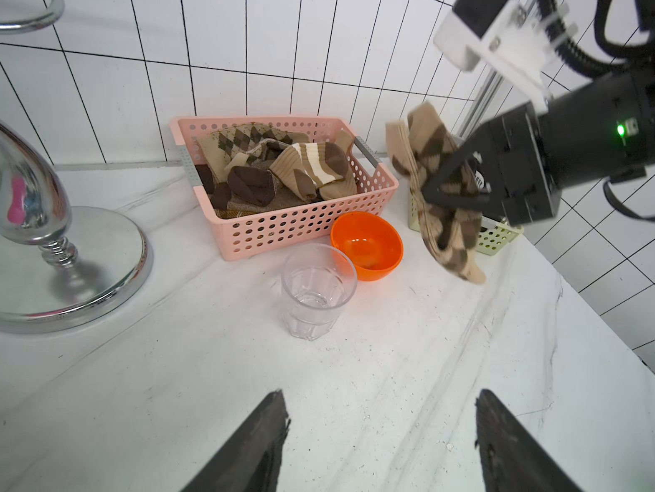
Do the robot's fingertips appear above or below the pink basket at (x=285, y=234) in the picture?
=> Below.
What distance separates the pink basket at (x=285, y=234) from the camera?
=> 406 millimeters.
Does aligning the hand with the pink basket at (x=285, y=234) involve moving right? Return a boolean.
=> False
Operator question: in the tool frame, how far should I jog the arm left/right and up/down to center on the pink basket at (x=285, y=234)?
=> 122 millimeters left, 86 millimeters down.
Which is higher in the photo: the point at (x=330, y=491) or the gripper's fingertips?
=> The gripper's fingertips.
